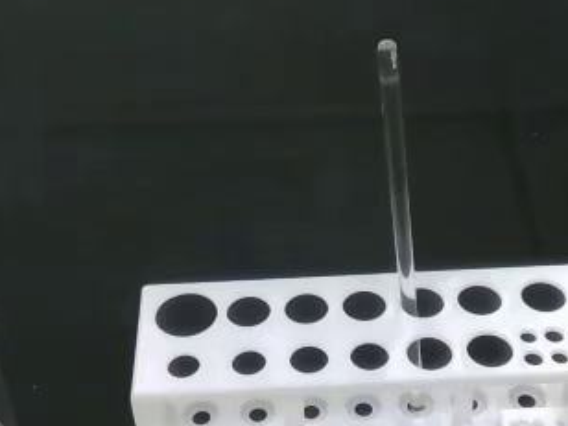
Prompt: Of the surface at (30, 349) and the white test tube rack at (378, 415), which one is farther from the camera?
Response: The surface at (30, 349).

Prompt: Of the two, the surface at (485, 205) and the surface at (445, 69), which one is farther back?
Response: The surface at (445, 69).

Prompt: Work out how far the surface at (537, 163) is from the camera's viewpoint.
Response: 30 inches.

